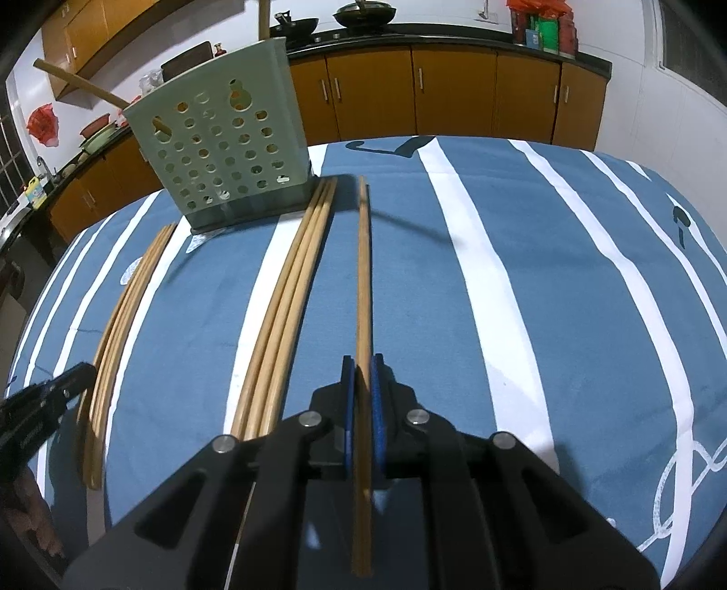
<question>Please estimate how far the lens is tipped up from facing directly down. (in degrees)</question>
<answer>~38 deg</answer>
